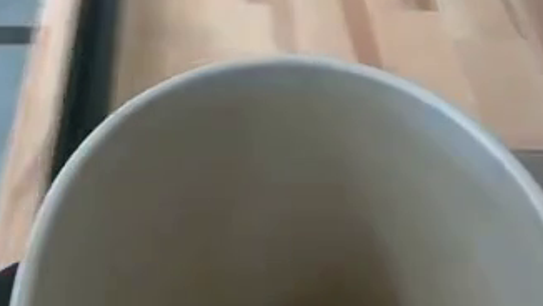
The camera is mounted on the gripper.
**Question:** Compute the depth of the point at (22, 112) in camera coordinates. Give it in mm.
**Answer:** 246 mm.

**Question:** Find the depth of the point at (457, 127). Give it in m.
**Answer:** 0.084 m.

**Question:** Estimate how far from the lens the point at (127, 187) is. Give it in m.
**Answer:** 0.086 m.

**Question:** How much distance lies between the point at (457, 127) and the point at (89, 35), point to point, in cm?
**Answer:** 23.4 cm.

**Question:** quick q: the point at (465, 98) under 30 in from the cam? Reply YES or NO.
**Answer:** YES.

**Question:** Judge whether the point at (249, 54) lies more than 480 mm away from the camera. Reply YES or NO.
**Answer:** NO.

